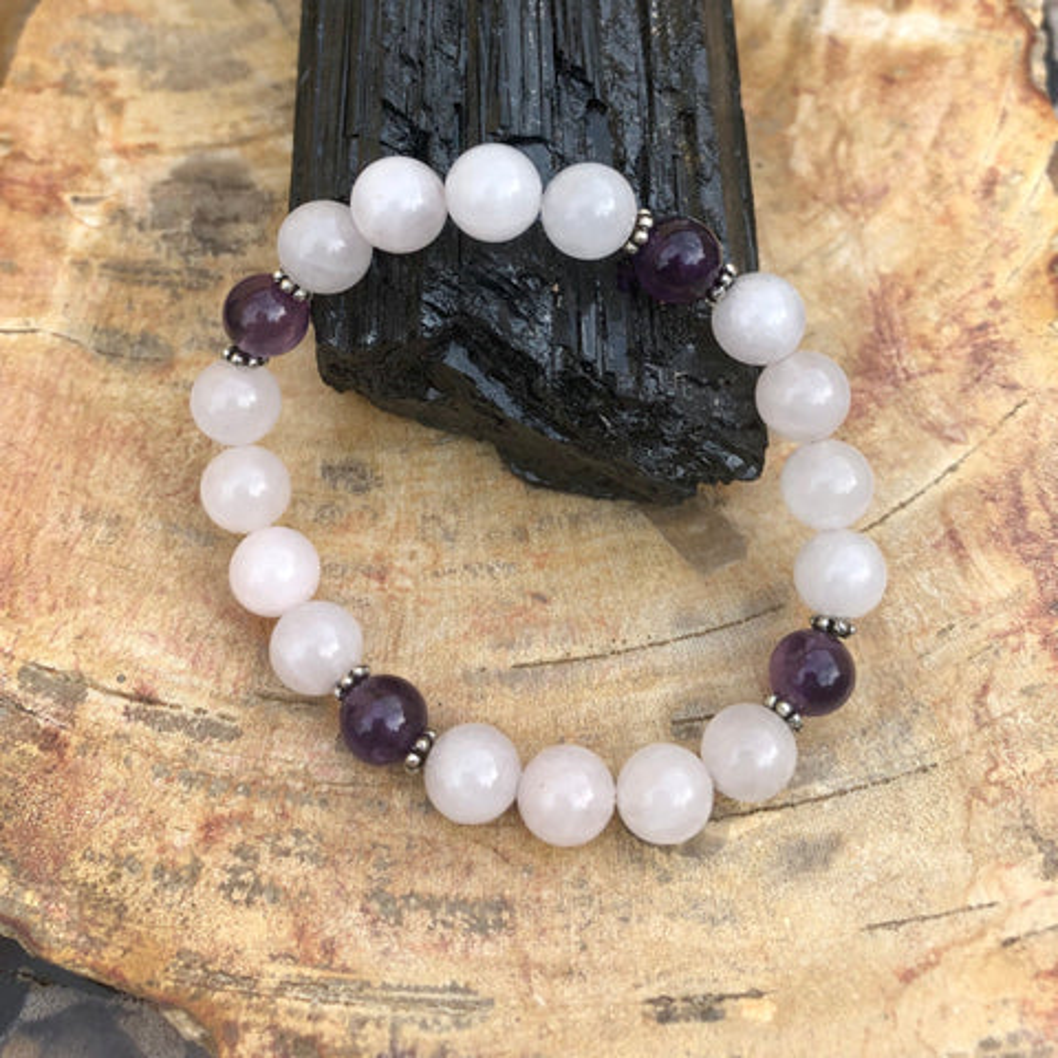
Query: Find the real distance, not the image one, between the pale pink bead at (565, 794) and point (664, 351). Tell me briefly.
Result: Roughly 3.9 cm.
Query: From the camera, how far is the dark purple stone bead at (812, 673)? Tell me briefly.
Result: 14.7 cm or so.
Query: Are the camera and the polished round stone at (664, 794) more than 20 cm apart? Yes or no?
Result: No
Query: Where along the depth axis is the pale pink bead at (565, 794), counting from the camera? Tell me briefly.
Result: Looks like 14.5 cm.
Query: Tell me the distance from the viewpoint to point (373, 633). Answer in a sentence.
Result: It's about 15.5 cm away.
